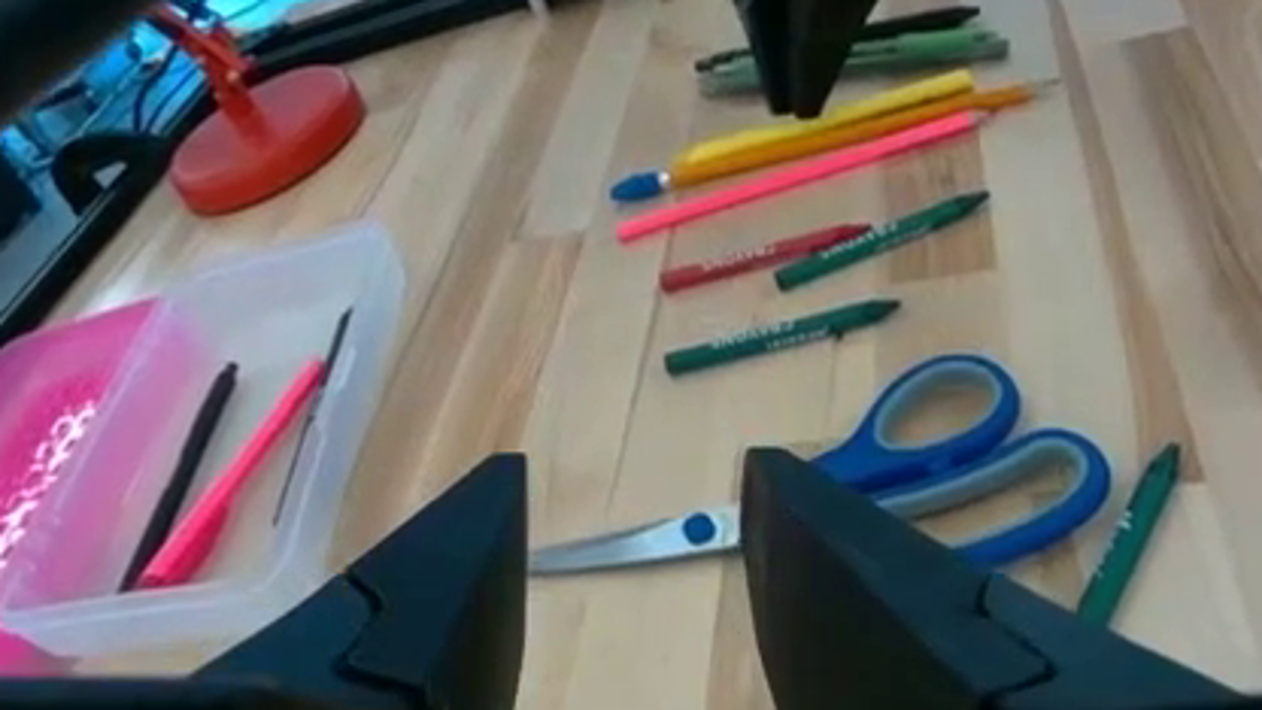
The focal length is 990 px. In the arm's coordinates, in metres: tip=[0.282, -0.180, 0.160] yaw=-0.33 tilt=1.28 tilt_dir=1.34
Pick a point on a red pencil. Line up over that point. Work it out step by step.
Red pencil: pixel (781, 253)
Going straight down, the gripper lands: below the image
Gap right in the image: about 0.034 m
Gap up in the image: about 0.263 m
Image right, in the arm's axes = (cos(yaw), sin(yaw)) = (cos(-0.33), sin(-0.33)) = (0.946, -0.324)
Image up, in the arm's axes = (-sin(yaw), cos(yaw)) = (0.324, 0.946)
Move = gap right * image right + gap up * image up = 0.034 * (0.946, -0.324) + 0.263 * (0.324, 0.946) = (0.117, 0.238) m
Target = tip + move = (0.282, -0.180) + (0.117, 0.238) = (0.399, 0.058) m
Length of the move = sqrt(0.117^2 + 0.238^2) = 0.265 m
Already lined up (within 0.02 m)? 0.265 >= 0.02, so no
